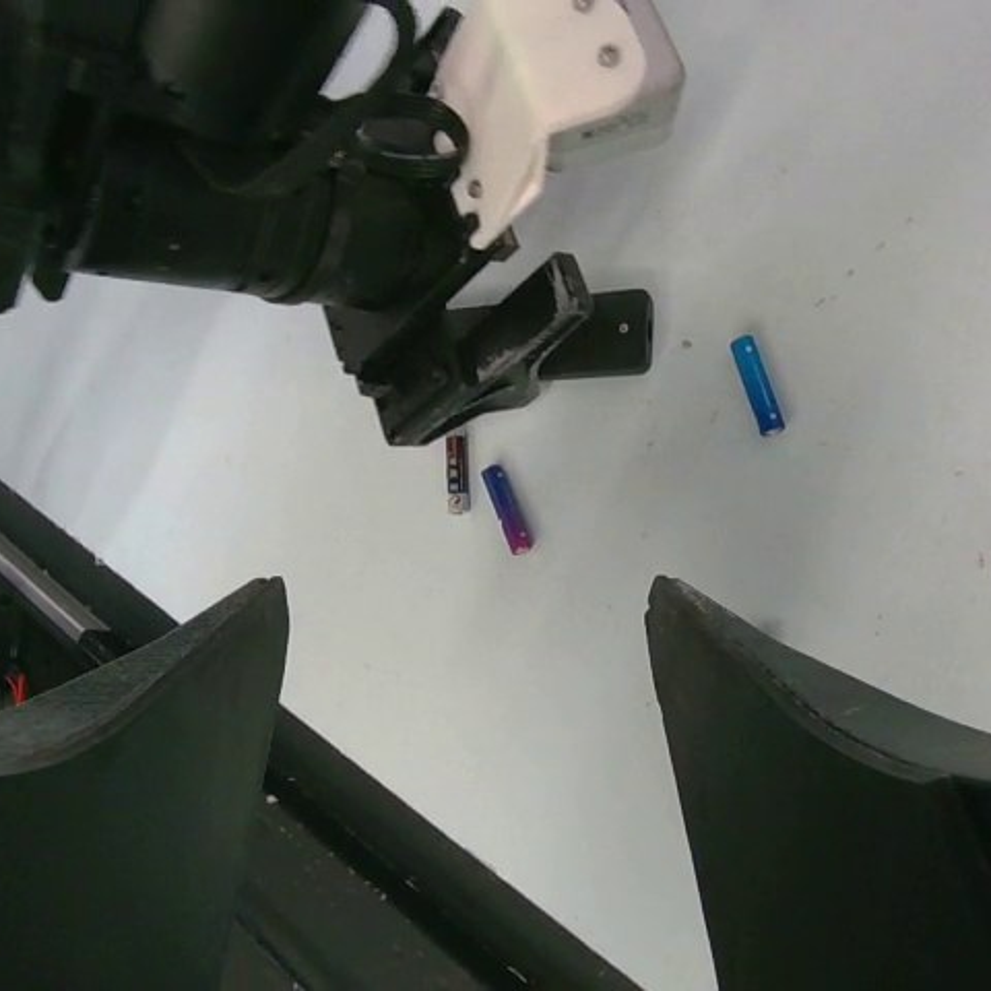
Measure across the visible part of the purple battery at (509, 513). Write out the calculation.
Physical span ≈ 4.4 cm
Edges: (490, 466), (525, 553)
Apparent span = √((525 − 490)² + (553 − 466)²) = 94 px
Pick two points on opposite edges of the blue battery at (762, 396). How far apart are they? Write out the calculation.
Physical span ≈ 4.3 cm
Edges: (742, 336), (774, 432)
Apparent span = √((774 − 742)² + (432 − 336)²) = 101 px
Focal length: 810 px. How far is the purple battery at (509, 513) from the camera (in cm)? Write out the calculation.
Distance = focal length × physical span ÷ apparent span = 810 × 4.4 ÷ 94 = 37.9 cm
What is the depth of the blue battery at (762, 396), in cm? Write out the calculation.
Distance = focal length × physical span ÷ apparent span = 810 × 4.3 ÷ 101 = 34.5 cm
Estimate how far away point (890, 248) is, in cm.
32.6
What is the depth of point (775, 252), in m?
0.347
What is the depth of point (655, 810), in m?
0.331
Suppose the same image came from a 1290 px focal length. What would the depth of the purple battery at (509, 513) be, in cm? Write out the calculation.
Distance = focal length × physical span ÷ apparent span = 1290 × 4.4 ÷ 94 = 60.4 cm
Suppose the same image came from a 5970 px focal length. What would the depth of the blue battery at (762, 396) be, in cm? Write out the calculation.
Distance = focal length × physical span ÷ apparent span = 5970 × 4.3 ÷ 101 = 254.2 cm
